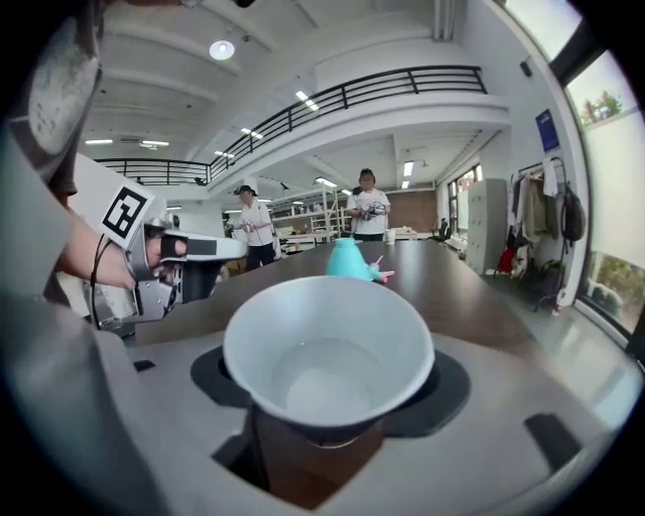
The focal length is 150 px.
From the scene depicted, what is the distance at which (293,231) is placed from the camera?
11.640 ft

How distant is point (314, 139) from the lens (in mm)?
2426

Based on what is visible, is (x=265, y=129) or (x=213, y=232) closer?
(x=265, y=129)

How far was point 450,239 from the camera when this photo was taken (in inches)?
155.18

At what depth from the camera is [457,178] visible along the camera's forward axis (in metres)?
3.441

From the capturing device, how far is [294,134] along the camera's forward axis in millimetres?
2478

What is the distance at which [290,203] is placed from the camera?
11.394ft

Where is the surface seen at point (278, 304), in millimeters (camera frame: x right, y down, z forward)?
(-30, 34, 92)

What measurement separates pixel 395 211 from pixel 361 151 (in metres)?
3.292

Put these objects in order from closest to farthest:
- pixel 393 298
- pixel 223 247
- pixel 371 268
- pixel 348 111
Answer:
pixel 393 298, pixel 223 247, pixel 371 268, pixel 348 111

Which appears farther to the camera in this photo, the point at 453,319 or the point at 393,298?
the point at 453,319

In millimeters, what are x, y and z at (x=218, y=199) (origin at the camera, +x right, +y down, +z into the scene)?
(-3953, -1959, 4772)

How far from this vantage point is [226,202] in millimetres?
5292

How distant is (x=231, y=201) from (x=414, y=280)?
21.680ft

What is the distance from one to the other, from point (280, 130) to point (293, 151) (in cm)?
94.1

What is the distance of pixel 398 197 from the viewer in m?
5.497

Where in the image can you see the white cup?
(329, 348)

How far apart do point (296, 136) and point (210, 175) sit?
12.605 ft
